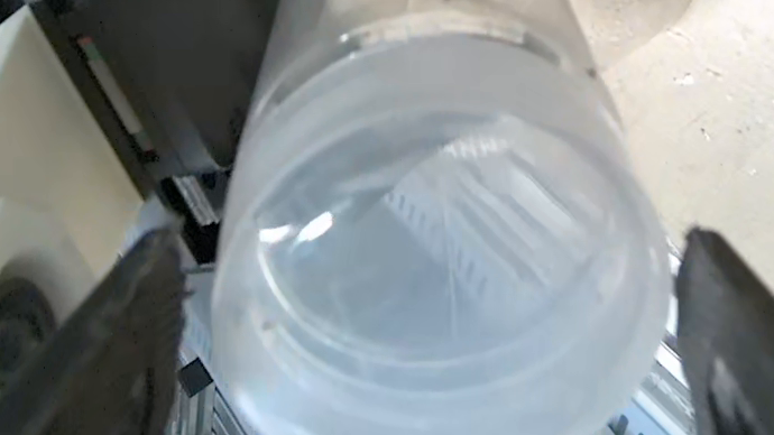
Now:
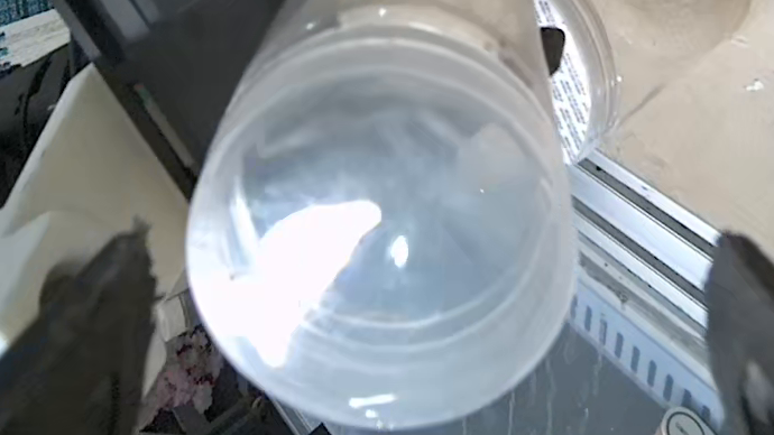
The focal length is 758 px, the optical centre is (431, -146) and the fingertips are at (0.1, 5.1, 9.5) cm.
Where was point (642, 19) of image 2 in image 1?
[584, 1]
